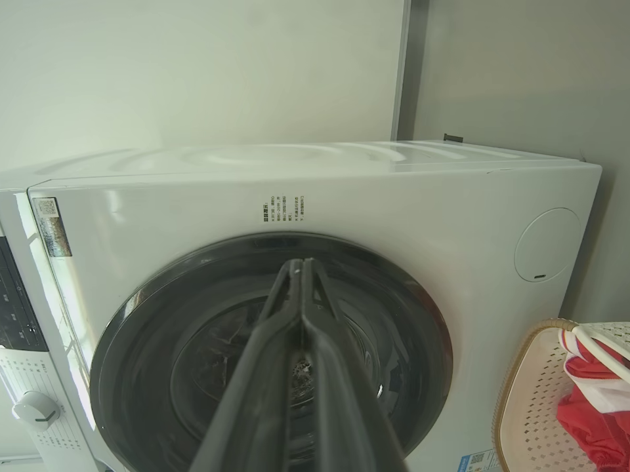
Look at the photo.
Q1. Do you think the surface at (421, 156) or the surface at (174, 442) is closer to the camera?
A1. the surface at (174, 442)

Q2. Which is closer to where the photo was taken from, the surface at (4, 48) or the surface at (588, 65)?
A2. the surface at (588, 65)

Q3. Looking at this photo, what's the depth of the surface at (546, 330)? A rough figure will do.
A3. ~389 millimeters

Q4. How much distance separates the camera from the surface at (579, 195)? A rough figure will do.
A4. ~438 millimeters

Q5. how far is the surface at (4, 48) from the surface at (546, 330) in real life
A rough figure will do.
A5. ~1255 millimeters

